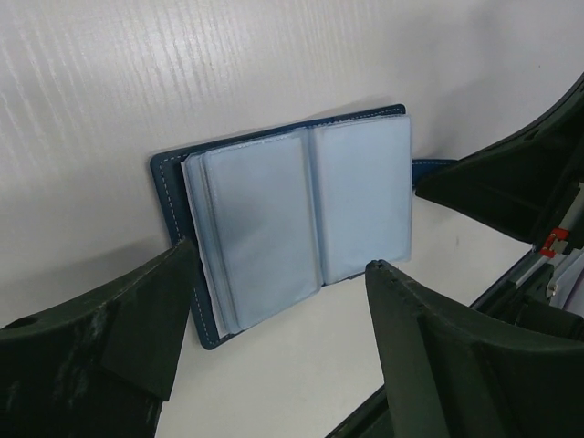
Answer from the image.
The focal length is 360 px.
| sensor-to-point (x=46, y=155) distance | 13.1 centimeters |
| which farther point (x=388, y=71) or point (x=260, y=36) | Point (x=388, y=71) |
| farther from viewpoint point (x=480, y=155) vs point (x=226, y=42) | Point (x=480, y=155) |
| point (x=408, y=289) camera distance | 10.5 centimeters |
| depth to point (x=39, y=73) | 12.5 centimeters |
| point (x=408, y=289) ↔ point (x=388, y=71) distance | 17.0 centimeters |
